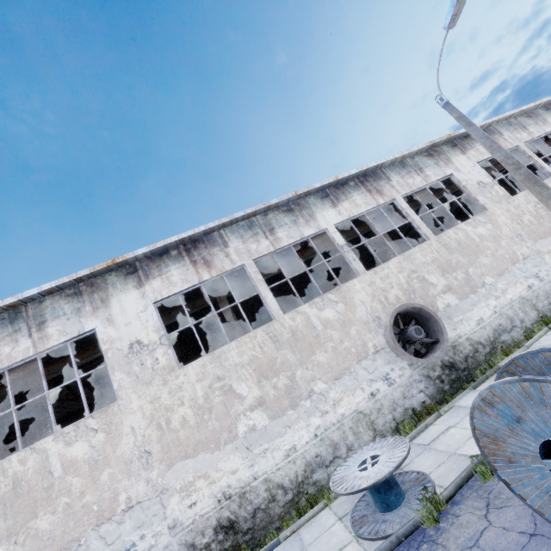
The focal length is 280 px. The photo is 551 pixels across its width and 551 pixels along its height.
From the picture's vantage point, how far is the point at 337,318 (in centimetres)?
1059

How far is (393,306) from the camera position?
11070 millimetres

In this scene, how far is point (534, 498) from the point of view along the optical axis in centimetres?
353

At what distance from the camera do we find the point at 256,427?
28.8 ft

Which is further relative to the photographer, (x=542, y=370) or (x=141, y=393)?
(x=141, y=393)

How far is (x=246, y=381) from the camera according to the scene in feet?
30.6

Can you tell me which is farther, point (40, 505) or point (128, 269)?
point (128, 269)

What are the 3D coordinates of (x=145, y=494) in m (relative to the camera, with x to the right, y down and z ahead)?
(-3.69, 6.20, 7.80)

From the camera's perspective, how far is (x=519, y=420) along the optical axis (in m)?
3.41

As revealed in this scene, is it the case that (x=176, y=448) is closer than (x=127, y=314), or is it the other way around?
(x=176, y=448)

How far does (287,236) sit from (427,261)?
20.5 feet

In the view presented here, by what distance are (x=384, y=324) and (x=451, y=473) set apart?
5.31 meters

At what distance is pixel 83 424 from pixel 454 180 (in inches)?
755

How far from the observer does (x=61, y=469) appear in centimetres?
783

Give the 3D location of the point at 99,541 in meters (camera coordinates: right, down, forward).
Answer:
(-4.66, 7.05, 7.29)

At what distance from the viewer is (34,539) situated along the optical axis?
23.6ft

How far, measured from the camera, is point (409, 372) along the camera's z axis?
10.0m

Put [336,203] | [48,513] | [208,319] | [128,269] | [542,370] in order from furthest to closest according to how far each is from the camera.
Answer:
[208,319] > [336,203] > [128,269] > [48,513] > [542,370]

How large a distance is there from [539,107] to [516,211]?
1035 centimetres

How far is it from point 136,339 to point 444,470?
9474 mm

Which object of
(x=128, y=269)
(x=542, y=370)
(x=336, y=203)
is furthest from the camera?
(x=336, y=203)

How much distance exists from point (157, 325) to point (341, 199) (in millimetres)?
9677

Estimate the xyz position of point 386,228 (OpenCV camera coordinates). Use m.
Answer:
(10.13, -4.30, 25.22)
